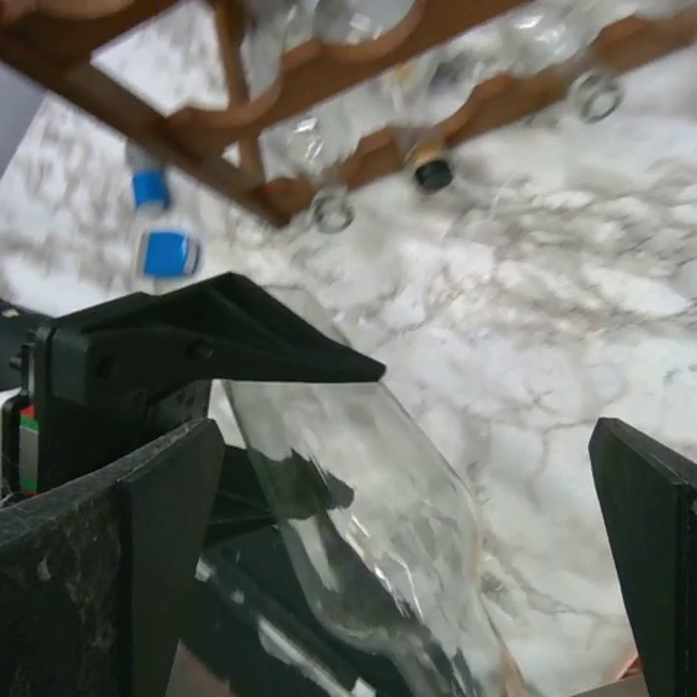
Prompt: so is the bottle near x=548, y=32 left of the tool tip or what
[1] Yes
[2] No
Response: [2]

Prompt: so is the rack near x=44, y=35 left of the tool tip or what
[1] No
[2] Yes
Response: [2]

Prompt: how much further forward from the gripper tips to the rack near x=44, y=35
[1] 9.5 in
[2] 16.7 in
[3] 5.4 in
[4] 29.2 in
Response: [1]

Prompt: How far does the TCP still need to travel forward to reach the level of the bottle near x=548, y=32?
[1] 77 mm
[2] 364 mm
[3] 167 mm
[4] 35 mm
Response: [2]

